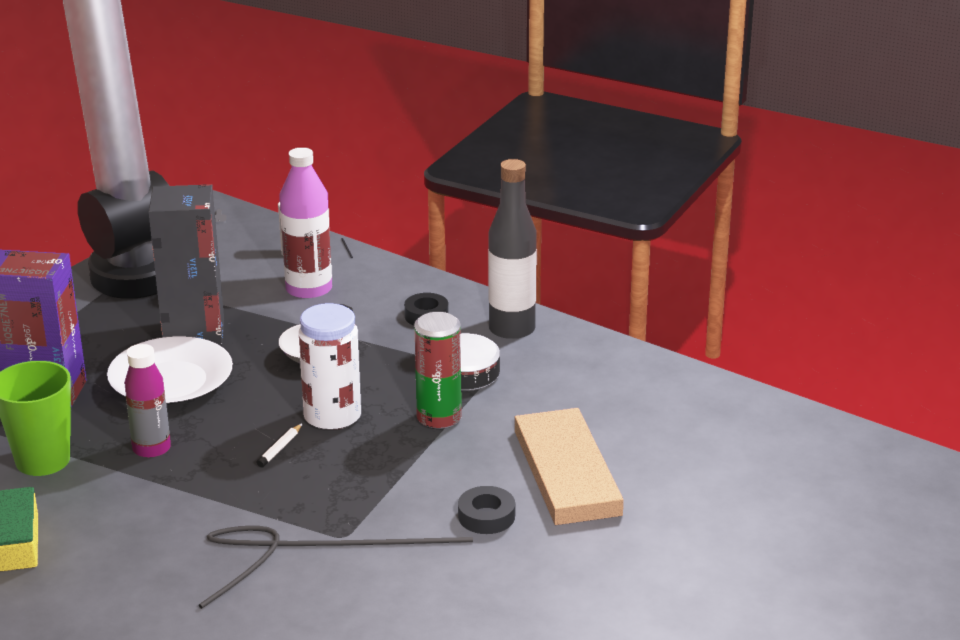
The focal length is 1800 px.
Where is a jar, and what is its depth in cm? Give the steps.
Position in the image: (329, 366)
Opposite edges: (326, 304), (332, 429)
Apparent size = sqrt((332 - 326)^2 + (429 - 304)^2) = 125 px
Real size ≈ 14.8 cm
Distance = focal length * real size / apparent size = 1800 * 14.8 / 125 = 213.1 cm
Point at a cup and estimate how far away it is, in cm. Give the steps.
Position in the image: (36, 415)
Opposite edges: (35, 361), (35, 475)
Apparent size = 475 - 361 = 114 px
Real size ≈ 12.9 cm
Distance = focal length * real size / apparent size = 1800 * 12.9 / 114 = 203.7 cm
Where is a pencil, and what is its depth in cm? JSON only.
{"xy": [278, 446], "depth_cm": 207.4}
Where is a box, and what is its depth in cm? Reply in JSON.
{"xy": [568, 466], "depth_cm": 201.4}
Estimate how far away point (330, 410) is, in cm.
209.7
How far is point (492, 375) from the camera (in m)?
2.193
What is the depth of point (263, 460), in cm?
205.0
